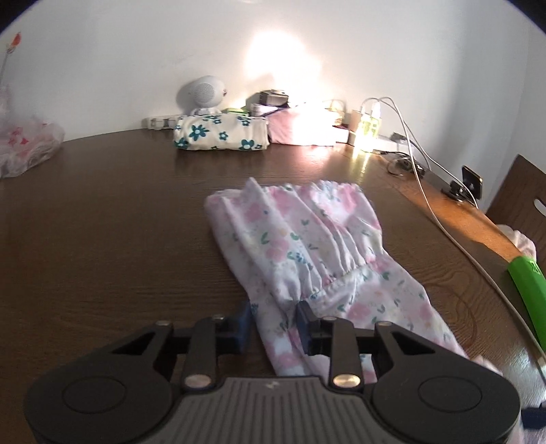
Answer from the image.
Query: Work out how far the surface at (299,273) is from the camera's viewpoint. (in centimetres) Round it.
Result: 15 cm from the camera.
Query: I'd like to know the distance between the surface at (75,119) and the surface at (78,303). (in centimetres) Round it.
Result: About 67 cm apart.
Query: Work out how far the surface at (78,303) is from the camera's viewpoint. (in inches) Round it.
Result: Somewhere near 6 in.
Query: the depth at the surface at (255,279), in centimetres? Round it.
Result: I'd say 16 cm.
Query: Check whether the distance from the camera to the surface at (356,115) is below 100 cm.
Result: Yes.
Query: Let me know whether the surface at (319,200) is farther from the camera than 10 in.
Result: No.
